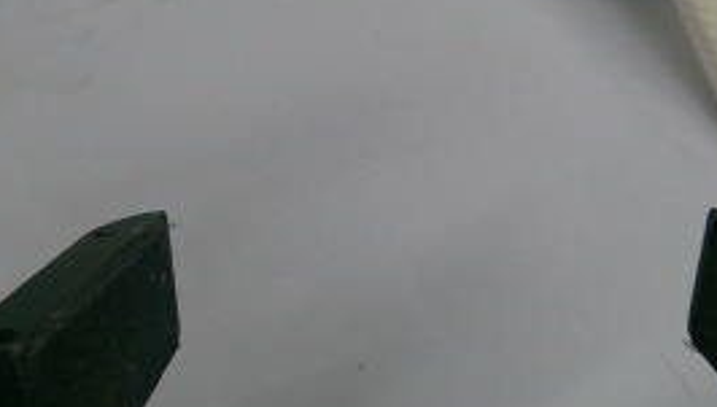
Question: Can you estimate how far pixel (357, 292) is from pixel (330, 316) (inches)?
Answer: The distance from pixel (330, 316) to pixel (357, 292) is 0.4 in.

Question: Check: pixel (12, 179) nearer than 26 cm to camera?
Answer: yes

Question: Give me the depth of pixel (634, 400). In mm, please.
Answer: The estimated depth of pixel (634, 400) from the camera is 145 mm.

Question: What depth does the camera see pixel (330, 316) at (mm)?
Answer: Measured from the camera, pixel (330, 316) is 156 mm away.

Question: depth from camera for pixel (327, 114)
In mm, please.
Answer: Pixel (327, 114) appears at a camera distance of 193 mm.

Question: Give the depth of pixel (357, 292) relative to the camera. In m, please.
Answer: Measured from the camera, pixel (357, 292) is 0.160 m away.

